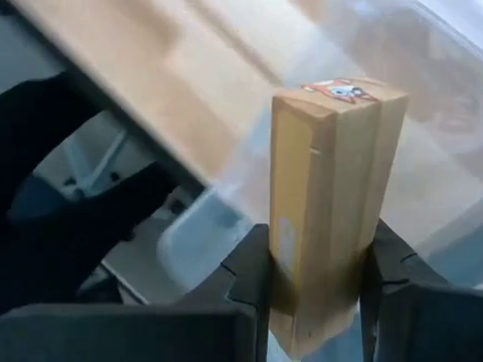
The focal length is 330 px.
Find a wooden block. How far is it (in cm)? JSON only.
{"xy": [338, 117], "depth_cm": 6.1}
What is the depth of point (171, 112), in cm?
26.2
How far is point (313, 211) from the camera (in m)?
0.07
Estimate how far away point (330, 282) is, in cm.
8.0
